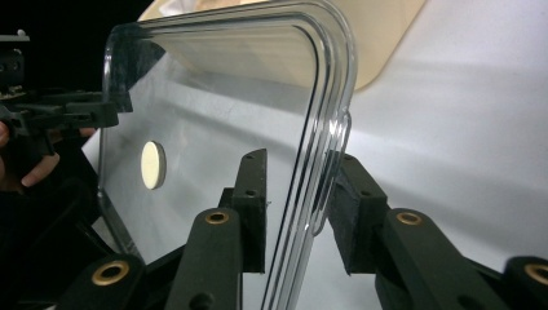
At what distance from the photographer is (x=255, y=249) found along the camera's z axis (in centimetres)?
7.7

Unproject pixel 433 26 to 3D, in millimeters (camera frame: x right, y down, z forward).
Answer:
(108, -87, 188)

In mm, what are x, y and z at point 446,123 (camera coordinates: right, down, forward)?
(92, -17, 148)

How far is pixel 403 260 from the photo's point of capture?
0.059m

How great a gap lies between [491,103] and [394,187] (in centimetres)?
6.5

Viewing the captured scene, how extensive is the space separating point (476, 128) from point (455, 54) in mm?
56

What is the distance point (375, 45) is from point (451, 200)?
101 millimetres

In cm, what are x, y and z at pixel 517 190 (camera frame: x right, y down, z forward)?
(10.2, 1.5, 11.7)

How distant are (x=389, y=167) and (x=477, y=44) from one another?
9.3 centimetres

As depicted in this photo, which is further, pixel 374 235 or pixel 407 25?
pixel 407 25

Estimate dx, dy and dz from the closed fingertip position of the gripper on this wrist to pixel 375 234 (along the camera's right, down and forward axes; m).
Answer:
(0.018, 0.015, -0.038)

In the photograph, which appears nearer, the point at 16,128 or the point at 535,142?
the point at 535,142

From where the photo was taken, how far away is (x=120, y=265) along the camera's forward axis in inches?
2.24

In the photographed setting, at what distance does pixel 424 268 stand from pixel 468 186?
95mm

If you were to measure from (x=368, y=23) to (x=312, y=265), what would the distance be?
0.137 metres

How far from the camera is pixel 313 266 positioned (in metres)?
0.144

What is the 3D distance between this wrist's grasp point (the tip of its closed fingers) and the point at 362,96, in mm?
102

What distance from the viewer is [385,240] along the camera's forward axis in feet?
0.225

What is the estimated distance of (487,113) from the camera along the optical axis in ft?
0.458

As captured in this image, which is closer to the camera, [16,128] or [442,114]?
[442,114]

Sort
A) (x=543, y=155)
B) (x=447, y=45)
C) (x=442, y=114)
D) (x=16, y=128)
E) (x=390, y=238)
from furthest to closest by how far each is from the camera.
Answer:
(x=16, y=128), (x=447, y=45), (x=442, y=114), (x=543, y=155), (x=390, y=238)

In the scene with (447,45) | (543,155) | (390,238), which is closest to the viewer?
(390,238)

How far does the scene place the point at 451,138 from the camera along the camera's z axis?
14.2 centimetres

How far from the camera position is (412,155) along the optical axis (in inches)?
5.82

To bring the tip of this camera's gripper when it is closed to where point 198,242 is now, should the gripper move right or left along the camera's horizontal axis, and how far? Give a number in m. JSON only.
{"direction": "left", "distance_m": 0.025}

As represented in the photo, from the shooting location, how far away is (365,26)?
15.8 cm

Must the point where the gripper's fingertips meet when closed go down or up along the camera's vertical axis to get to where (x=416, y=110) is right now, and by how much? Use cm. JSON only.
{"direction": "up", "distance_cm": 3.2}
